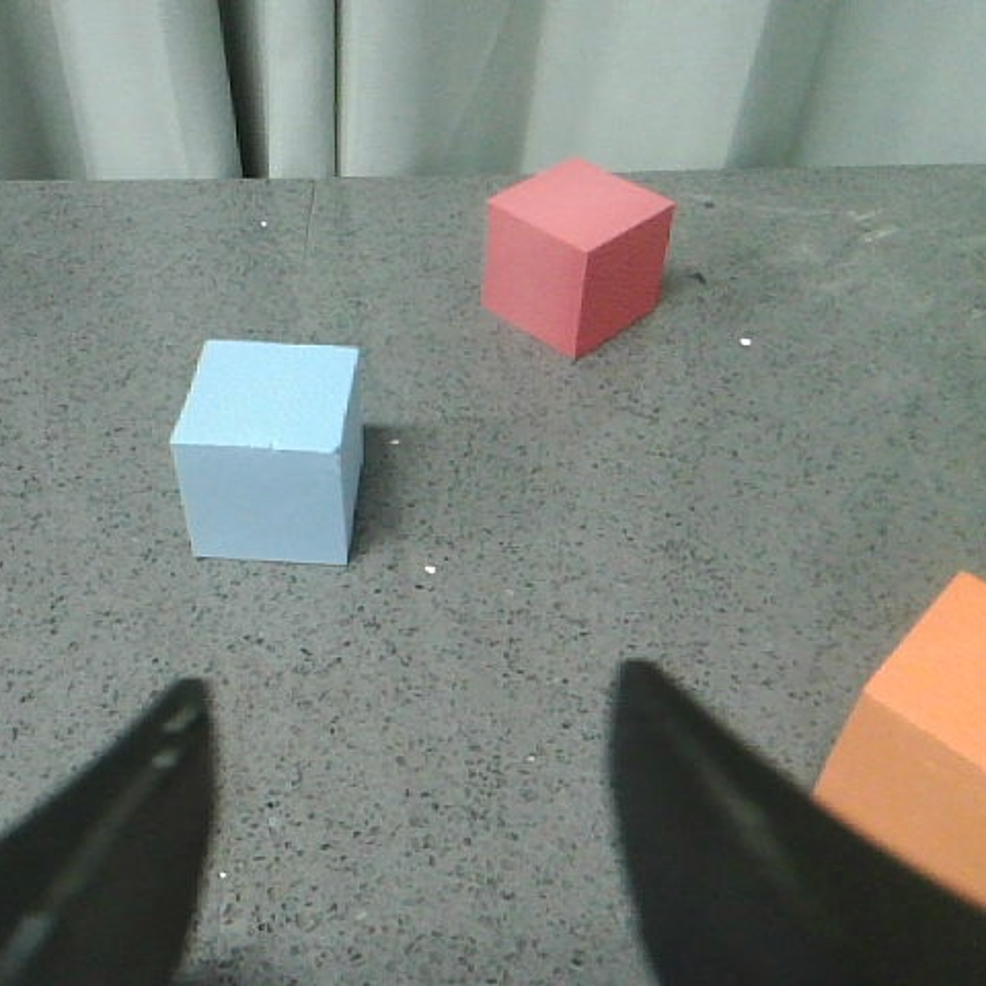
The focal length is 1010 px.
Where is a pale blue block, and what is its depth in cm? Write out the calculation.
Position in the image: (266, 432)
Opposite edges: (261, 560), (272, 344)
Apparent size = √((272 - 261)² + (560 - 344)²) = 216 px
Physical size ≈ 8.2 cm
Distance = focal length × physical size / apparent size = 1010 × 8.2 / 216 = 38.3 cm
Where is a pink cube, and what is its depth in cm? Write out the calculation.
Position in the image: (576, 235)
Opposite edges: (557, 350), (588, 163)
Apparent size = √((588 - 557)² + (350 - 163)²) = 190 px
Physical size ≈ 8.9 cm
Distance = focal length × physical size / apparent size = 1010 × 8.9 / 190 = 47.3 cm
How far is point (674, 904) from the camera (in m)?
0.094
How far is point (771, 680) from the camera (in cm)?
34.7
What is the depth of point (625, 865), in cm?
11.1
